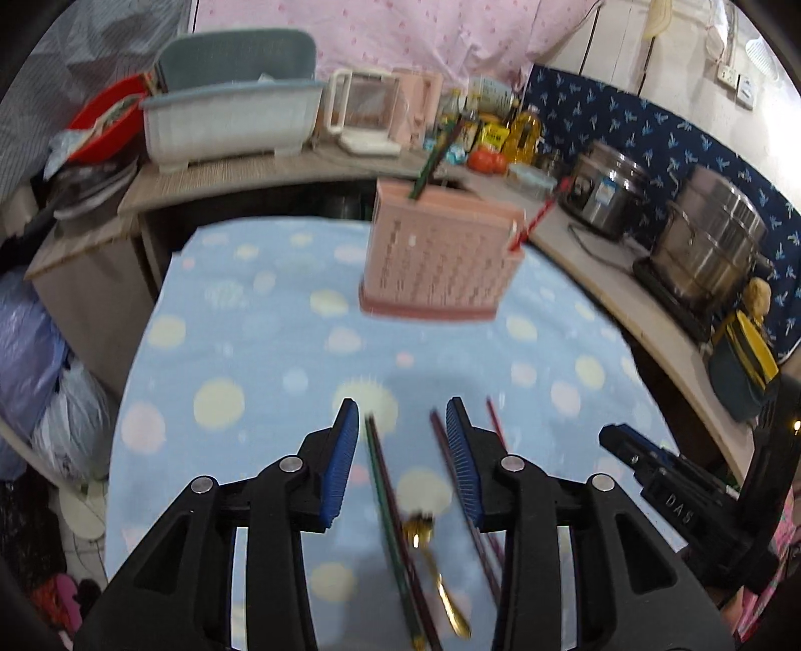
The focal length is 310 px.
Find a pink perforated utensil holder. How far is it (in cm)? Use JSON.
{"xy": [438, 255], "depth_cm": 32.0}
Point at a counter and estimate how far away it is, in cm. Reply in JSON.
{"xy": [616, 294], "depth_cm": 51.4}
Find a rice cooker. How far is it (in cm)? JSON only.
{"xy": [606, 193], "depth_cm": 66.6}
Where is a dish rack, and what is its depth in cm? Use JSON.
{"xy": [231, 125], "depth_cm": 44.5}
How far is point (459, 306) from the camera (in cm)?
37.8
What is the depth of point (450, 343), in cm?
36.1
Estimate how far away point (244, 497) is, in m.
0.065
